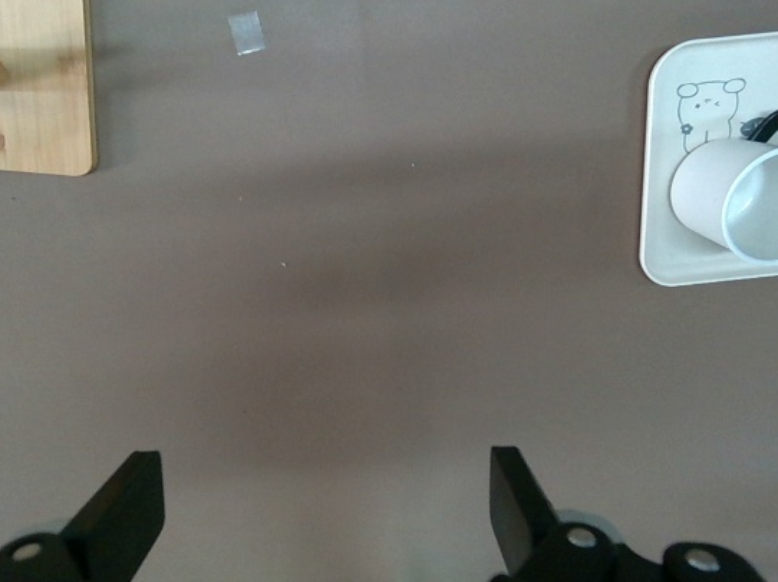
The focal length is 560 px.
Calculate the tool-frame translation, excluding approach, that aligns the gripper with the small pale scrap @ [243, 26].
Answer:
89 mm to the left and 218 mm up
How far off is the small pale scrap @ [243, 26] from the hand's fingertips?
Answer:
384 mm
